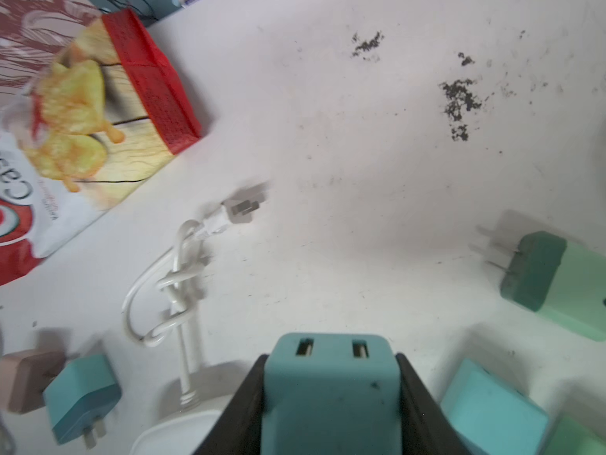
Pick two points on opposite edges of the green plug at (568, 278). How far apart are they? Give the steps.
Actual size ≈ 4.0 cm
Edges: (550, 320), (583, 247)
Size in the image = sqrt((583 - 550)^2 + (320 - 247)^2) = 80 px
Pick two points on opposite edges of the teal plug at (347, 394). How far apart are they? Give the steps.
Actual size ≈ 3.9 cm
Edges: (264, 394), (400, 394)
Size in the image = 400 - 264 = 136 px
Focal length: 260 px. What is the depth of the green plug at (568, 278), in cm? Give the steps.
Depth = focal length * actual size / size in the image = 260 * 4.0 / 80 = 13.0 cm
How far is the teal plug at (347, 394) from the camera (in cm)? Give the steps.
Depth = focal length * actual size / size in the image = 260 * 3.9 / 136 = 7.5 cm
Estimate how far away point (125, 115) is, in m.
0.24
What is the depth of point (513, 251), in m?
0.17
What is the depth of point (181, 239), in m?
0.20
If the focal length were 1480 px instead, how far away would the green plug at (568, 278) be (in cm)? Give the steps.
Depth = focal length * actual size / size in the image = 1480 * 4.0 / 80 = 74.0 cm
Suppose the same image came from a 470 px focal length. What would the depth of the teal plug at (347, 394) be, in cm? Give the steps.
Depth = focal length * actual size / size in the image = 470 * 3.9 / 136 = 13.5 cm
